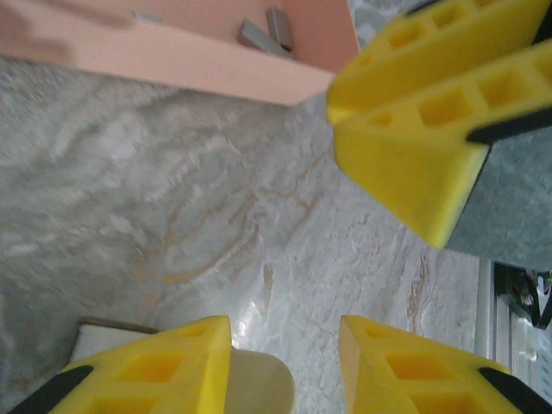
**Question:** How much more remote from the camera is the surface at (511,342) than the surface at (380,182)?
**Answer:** It's 21.6 centimeters farther away.

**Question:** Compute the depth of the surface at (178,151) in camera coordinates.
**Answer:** About 15.2 centimeters.

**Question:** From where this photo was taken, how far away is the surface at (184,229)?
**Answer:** 14.5 centimeters.

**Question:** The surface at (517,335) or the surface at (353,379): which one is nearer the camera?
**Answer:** the surface at (353,379)

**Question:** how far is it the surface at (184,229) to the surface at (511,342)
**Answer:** Approximately 32.0 centimeters.

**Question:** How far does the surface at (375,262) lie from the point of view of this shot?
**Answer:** I'd estimate 21.7 centimeters.

